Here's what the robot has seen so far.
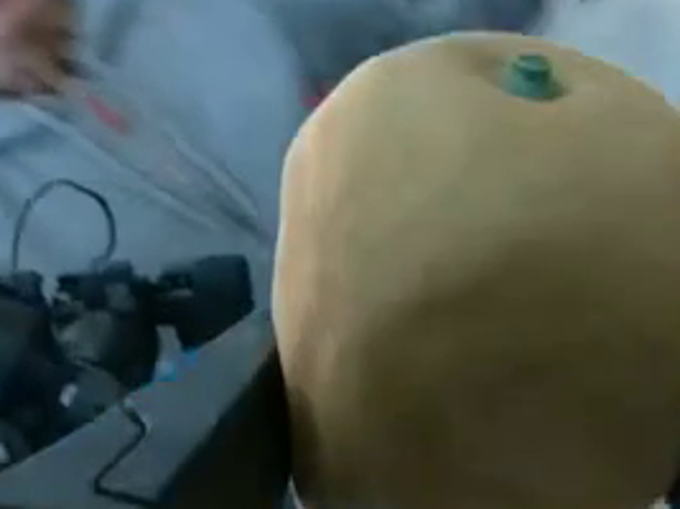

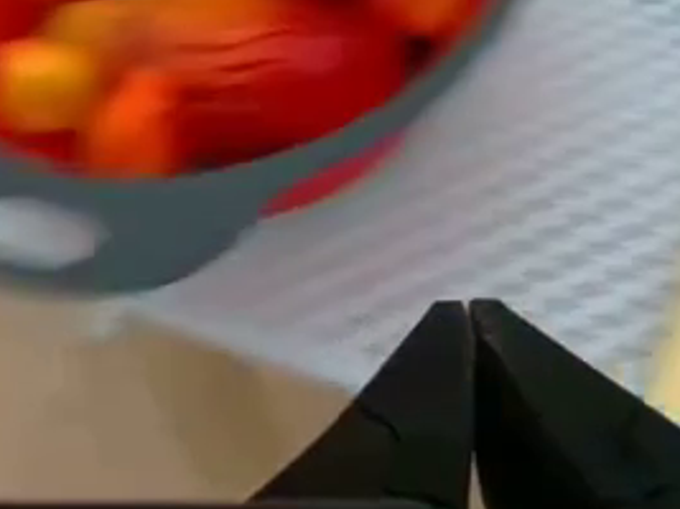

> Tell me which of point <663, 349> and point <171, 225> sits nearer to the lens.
point <171, 225>
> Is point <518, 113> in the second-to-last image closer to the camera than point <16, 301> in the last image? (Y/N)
Y
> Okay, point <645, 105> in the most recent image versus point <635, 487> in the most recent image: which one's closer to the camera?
point <635, 487> in the most recent image
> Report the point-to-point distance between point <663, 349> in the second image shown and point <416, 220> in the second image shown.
roughly 3.4 inches
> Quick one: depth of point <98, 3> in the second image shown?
roughly 9.9 inches
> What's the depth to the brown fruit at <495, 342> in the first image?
roughly 3.0 inches
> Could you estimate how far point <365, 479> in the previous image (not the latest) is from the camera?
roughly 3.4 inches
